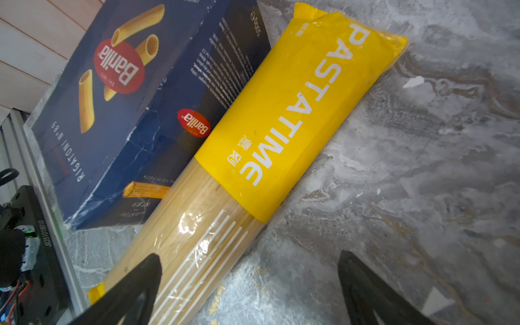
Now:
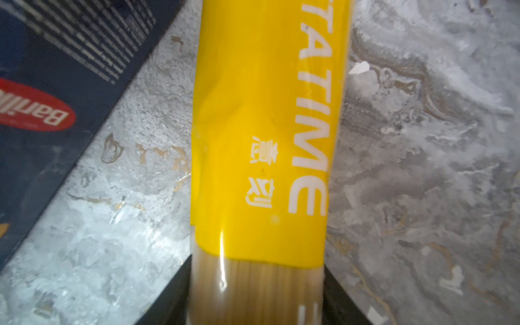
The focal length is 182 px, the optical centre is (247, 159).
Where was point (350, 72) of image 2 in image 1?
[404, 86]
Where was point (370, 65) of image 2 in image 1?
[425, 78]
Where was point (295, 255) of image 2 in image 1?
moved
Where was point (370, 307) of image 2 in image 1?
[433, 287]
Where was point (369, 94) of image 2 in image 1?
[425, 102]
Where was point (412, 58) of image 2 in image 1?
[472, 67]
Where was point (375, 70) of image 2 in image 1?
[430, 82]
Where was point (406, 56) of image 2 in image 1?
[465, 66]
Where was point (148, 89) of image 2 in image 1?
hidden
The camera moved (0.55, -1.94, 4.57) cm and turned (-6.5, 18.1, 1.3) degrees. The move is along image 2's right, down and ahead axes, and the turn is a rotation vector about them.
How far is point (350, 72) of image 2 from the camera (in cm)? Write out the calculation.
In image 1: (404, 86)
Lens distortion: small, but non-square pixels can throw off triangulation
Estimated depth ≈ 10.9 cm
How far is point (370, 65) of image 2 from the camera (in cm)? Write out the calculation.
In image 1: (425, 78)
Lens distortion: small, but non-square pixels can throw off triangulation
Estimated depth ≈ 10.9 cm
